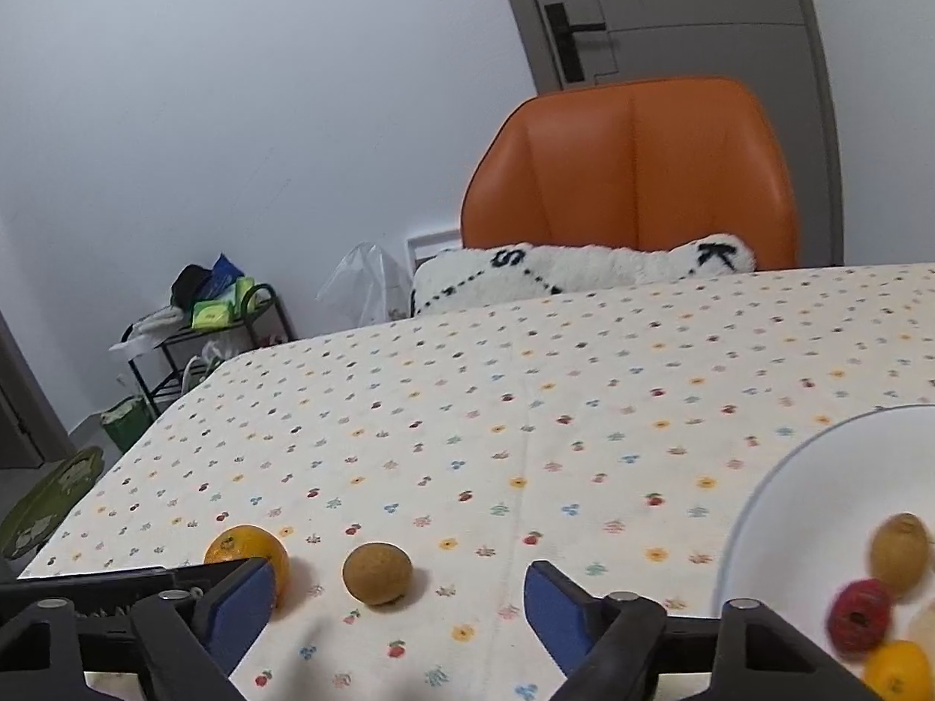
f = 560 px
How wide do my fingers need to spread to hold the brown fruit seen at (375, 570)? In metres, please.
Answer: 0.028 metres.
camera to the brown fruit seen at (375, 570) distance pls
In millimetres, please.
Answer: 215 millimetres.
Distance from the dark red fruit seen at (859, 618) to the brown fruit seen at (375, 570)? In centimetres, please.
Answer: 17.5 centimetres.
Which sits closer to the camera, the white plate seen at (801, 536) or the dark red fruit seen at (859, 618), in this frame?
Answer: The dark red fruit.
